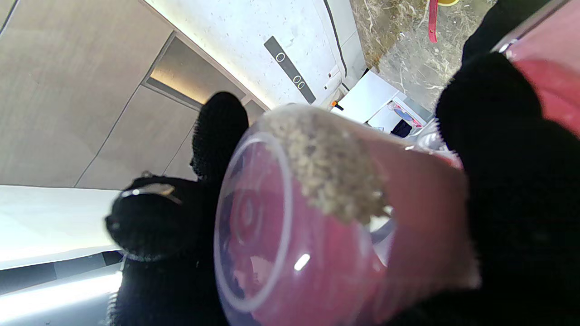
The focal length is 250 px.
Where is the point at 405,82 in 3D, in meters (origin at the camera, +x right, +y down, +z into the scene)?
(0.531, -0.340, 1.056)

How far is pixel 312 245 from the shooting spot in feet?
0.200

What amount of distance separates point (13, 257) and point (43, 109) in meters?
0.408

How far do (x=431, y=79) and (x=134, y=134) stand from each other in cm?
98.9

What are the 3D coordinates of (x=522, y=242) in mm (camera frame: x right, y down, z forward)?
(45, 15, 46)

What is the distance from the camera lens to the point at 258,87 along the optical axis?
0.948 m

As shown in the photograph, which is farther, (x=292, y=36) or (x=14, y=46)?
(x=292, y=36)

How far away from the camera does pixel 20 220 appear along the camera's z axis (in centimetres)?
67.1

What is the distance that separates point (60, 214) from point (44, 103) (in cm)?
36.4

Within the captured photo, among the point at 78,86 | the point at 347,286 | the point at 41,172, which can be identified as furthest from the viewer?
the point at 41,172

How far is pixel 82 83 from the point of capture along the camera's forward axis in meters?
0.600

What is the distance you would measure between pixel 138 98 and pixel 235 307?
79.4cm

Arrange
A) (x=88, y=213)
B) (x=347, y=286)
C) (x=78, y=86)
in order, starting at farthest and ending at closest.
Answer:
(x=88, y=213)
(x=78, y=86)
(x=347, y=286)

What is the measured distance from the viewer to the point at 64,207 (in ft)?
2.507

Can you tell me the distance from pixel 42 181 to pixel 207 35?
64.2 cm

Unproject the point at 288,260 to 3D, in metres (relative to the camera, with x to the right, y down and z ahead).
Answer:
(0.002, 0.025, 0.063)

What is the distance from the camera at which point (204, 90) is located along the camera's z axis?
0.826 m

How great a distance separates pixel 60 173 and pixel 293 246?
3.087 feet

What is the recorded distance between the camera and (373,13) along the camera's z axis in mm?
756

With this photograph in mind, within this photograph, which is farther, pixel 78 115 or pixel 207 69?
pixel 207 69

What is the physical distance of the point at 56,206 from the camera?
748 mm

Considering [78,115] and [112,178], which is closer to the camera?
[78,115]

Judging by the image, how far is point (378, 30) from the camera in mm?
831
